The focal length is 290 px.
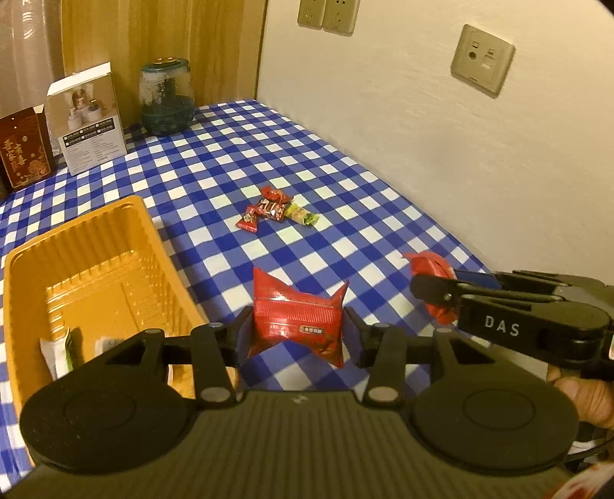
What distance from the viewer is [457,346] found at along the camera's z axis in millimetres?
81

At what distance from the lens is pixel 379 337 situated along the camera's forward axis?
3.88 inches

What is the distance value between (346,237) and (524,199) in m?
0.28

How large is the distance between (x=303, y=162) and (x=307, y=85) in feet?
0.70

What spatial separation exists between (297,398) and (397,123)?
496mm

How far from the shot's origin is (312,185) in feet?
1.59

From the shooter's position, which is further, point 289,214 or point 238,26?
point 238,26

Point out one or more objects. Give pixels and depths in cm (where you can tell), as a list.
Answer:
- checked tablecloth (345, 200): 47.0 cm
- rounded glass jar (167, 102)
- ribbed orange plastic tray (77, 246): 28.1 cm
- crinkly red foil packet (297, 317): 14.0 cm
- white carton (90, 119): 38.8 cm

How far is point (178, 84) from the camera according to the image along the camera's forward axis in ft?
1.59

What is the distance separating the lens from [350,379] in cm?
26.5

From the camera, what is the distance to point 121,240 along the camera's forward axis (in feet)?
1.05

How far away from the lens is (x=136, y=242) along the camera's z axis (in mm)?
326

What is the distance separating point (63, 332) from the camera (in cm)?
23.7

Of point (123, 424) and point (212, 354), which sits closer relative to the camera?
point (123, 424)

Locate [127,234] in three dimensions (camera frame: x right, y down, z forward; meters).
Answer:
(-0.222, -0.010, 0.324)

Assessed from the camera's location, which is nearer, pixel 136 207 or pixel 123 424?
pixel 123 424

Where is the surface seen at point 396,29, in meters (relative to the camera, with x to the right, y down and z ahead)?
(0.165, -0.360, 0.362)

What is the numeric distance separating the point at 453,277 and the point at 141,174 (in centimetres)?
49.8
